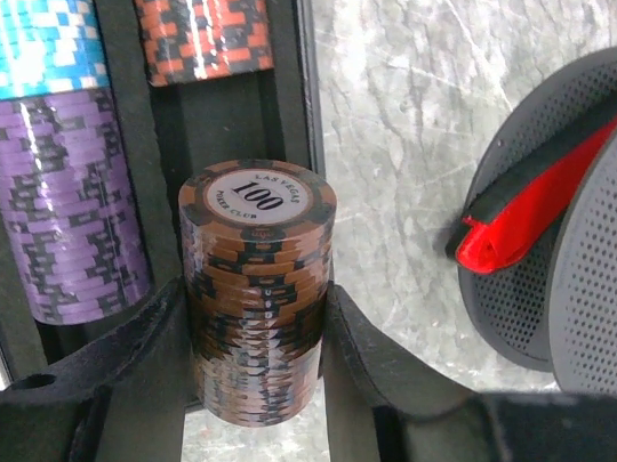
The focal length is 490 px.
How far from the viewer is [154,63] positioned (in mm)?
146

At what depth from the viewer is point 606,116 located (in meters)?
0.260

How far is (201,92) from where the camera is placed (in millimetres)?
178

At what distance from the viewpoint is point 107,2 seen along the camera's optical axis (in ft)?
0.464

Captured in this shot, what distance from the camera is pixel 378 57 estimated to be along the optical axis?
0.229 m

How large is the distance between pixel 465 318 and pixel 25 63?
0.253 m

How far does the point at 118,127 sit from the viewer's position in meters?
0.151

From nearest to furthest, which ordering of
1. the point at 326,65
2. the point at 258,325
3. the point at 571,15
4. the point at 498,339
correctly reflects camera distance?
the point at 258,325 → the point at 326,65 → the point at 571,15 → the point at 498,339

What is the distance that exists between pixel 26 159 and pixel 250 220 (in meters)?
0.069

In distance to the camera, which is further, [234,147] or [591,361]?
[591,361]

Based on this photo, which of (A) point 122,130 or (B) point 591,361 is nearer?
(A) point 122,130

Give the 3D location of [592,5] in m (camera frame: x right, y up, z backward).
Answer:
(0.145, 0.115, -0.258)

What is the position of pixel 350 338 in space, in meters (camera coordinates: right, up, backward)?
(0.008, -0.021, -0.097)

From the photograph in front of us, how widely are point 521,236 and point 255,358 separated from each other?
0.181m

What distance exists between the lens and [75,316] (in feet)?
0.483

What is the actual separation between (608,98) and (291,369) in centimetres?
24.2

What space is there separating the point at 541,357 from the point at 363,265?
0.464 ft

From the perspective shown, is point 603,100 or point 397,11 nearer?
point 397,11

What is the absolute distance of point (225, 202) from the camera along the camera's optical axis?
117mm

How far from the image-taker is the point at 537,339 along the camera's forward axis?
1.003 feet

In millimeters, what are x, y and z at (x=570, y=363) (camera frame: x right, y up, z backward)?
(120, -61, -230)

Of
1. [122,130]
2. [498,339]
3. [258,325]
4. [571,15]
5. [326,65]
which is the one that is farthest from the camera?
[498,339]
